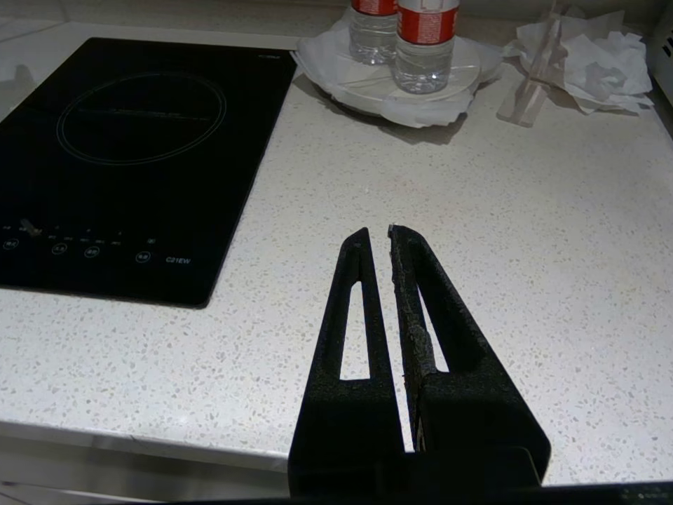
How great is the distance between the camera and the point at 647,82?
53.8 centimetres

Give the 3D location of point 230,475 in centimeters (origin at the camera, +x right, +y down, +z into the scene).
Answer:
(-7.8, 16.4, 33.4)

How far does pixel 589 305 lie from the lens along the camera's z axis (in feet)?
1.19

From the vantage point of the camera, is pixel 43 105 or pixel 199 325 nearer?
pixel 199 325

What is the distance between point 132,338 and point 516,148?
0.42m

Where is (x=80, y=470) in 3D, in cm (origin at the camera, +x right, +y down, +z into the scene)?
(-21.1, 18.0, 37.7)

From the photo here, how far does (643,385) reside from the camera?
31.7 cm

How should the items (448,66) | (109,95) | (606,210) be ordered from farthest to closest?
(109,95) > (448,66) > (606,210)

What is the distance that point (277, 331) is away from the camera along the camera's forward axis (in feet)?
1.15

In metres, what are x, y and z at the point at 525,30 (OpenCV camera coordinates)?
(0.242, -0.284, 0.567)

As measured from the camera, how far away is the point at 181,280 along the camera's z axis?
37.8 centimetres

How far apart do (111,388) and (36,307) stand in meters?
0.10

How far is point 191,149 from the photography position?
1.608 feet

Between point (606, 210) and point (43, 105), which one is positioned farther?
point (43, 105)

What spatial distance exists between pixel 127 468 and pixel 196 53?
516mm

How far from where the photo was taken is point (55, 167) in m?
0.47

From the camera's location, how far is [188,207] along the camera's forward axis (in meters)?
0.43

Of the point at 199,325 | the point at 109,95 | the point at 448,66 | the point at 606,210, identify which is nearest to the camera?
the point at 199,325

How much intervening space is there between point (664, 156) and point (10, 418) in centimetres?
64.7

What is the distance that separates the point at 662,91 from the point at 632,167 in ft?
0.57

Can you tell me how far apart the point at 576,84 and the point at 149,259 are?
1.663 ft

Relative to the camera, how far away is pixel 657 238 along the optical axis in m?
0.41
